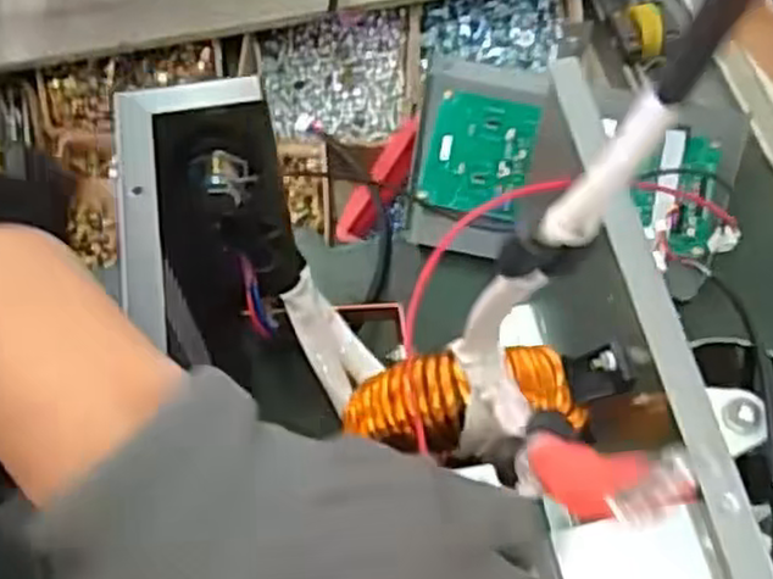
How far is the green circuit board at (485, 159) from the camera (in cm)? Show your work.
Opposite edges: (483, 92), (454, 215)
True size: about 8.9 cm
Size in pixels = sqrt((483 - 454)^2 + (215 - 92)^2) = 126 px
Focal length: about 870 px
Distance = focal length * true size / size in pixels = 870 * 8.9 / 126 = 61.5 cm
